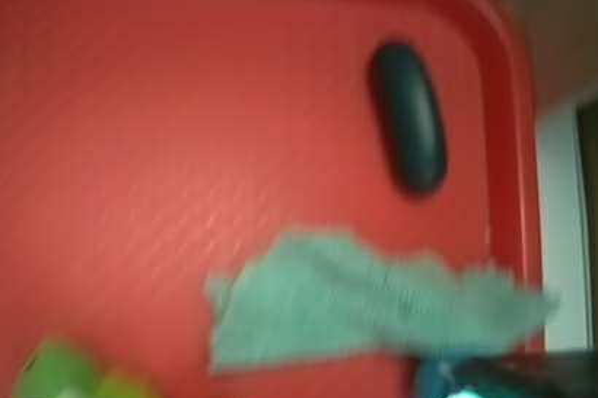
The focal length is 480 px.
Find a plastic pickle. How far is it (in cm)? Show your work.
Location: (407, 114)
Opposite edges: (389, 42), (431, 189)
Size in pixels = √((431 - 389)² + (189 - 42)²) = 153 px
Physical size ≈ 7.2 cm
Depth = focal length × physical size / size in pixels = 480 × 7.2 / 153 = 22.6 cm
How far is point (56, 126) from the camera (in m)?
0.21
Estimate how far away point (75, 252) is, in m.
0.21
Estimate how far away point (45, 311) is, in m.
0.21
